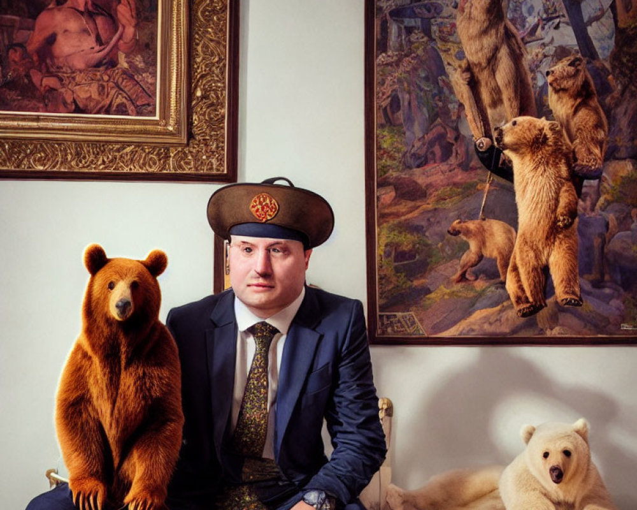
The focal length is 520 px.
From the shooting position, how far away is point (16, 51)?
2.25 m

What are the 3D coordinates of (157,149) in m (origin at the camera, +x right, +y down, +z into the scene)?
(-0.70, -0.46, 2.28)

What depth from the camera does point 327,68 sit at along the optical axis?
2389mm

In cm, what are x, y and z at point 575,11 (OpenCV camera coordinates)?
(122, -115, 247)

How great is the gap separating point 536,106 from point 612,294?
944mm

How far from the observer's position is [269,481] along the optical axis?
154cm

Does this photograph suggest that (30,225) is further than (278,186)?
Yes

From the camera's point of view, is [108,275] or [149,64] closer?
[108,275]

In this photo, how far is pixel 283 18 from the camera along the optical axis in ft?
7.81

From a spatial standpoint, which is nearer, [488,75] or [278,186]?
[278,186]

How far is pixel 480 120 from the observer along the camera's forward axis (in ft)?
7.90

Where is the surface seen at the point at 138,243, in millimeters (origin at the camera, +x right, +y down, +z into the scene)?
(-778, -51, 2254)

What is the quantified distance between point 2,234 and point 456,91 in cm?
210

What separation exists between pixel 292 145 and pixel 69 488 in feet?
5.17

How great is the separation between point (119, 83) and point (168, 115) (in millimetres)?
259

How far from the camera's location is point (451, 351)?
2357 millimetres

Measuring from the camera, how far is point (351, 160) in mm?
2371

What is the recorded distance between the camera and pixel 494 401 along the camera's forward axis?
235cm

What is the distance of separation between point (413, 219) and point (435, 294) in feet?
1.17

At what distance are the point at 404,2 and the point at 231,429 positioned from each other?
6.64 ft

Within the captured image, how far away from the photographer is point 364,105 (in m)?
2.39

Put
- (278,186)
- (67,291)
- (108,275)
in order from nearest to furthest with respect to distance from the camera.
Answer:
(108,275) → (278,186) → (67,291)

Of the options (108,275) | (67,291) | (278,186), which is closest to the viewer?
(108,275)
